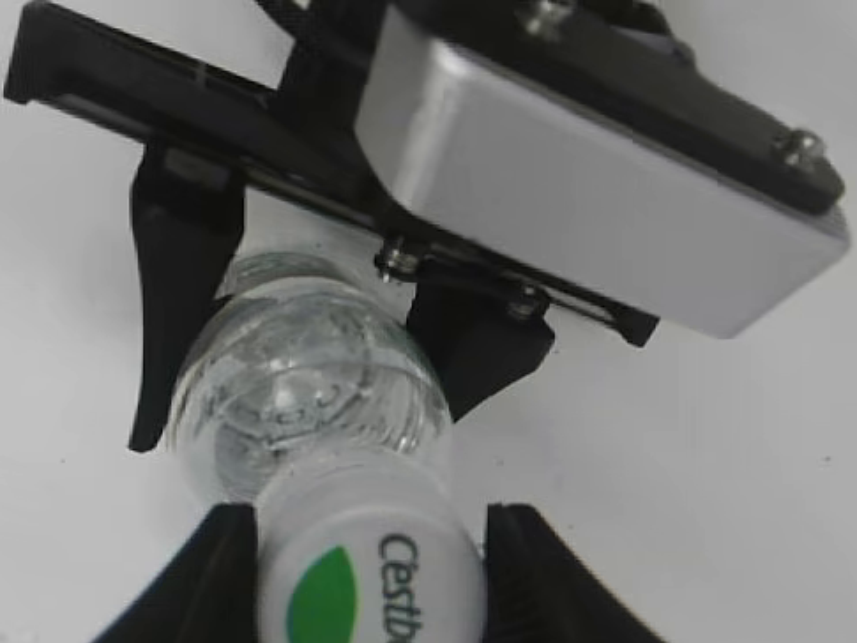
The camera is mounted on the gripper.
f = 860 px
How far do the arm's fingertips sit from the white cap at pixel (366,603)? 1.1 centimetres.
